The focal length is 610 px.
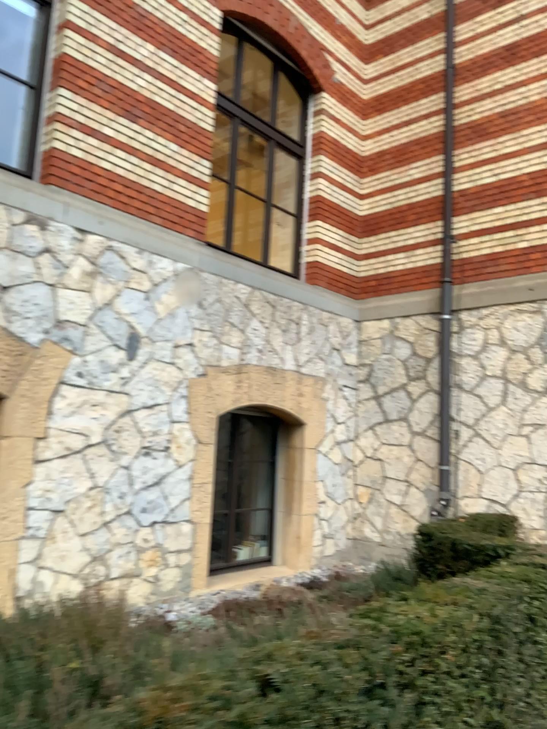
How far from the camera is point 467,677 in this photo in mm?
2158

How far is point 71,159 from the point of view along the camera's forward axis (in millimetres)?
4723

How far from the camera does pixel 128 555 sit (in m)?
4.79

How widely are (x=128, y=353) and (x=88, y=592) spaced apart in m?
1.81

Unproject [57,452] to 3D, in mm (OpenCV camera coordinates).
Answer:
(-1546, 691, 4379)

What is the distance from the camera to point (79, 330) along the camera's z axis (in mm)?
4582

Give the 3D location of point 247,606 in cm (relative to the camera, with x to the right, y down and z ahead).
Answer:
(-16, 162, 396)

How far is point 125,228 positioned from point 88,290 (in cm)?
65

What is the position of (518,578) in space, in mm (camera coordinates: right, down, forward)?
(1072, 965, 2658)

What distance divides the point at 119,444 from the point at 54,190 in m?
1.99

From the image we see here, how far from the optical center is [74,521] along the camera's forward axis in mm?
4445

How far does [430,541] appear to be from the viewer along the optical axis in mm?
4012

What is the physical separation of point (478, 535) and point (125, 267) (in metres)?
3.29

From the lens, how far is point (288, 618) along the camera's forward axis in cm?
335

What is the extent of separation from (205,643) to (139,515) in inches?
75.9

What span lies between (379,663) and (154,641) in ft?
5.25

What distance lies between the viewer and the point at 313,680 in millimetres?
1580

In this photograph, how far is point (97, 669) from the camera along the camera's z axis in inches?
97.6
